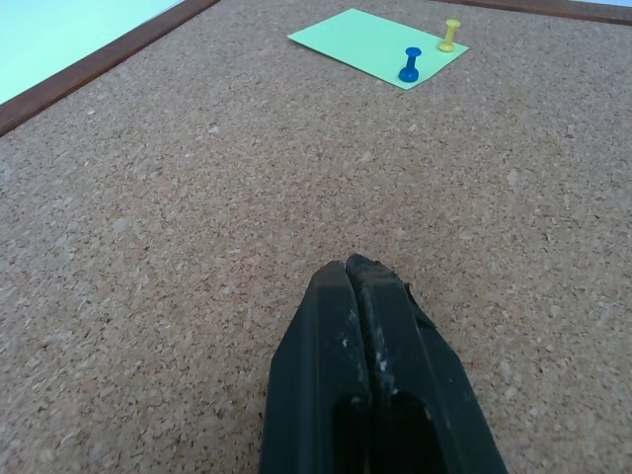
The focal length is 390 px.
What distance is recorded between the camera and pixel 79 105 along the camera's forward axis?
0.549 feet

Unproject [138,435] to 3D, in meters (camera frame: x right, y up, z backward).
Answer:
(-0.039, -0.043, -0.085)

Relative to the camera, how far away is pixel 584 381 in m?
0.089

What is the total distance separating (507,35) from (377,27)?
0.066m

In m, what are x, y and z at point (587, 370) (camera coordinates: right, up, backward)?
(0.064, -0.031, -0.090)

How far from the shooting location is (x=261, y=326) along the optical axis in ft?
0.328

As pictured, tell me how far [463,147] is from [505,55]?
0.078 m

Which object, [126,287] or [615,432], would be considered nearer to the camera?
[615,432]

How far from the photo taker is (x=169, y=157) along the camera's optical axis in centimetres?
14.3

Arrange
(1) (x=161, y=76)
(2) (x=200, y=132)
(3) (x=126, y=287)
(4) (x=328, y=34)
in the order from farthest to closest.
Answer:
(4) (x=328, y=34), (1) (x=161, y=76), (2) (x=200, y=132), (3) (x=126, y=287)

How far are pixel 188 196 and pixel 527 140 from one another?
4.88 inches

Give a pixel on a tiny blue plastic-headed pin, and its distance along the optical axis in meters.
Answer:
(411, 66), 0.170 meters

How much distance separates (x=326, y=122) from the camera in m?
0.153

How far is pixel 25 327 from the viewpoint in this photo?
10.2cm

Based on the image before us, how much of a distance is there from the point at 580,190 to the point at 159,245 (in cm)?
13.5

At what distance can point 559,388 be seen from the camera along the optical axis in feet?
0.289

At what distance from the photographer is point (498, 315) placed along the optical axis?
0.100 m

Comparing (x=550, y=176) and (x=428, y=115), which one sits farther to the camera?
(x=428, y=115)
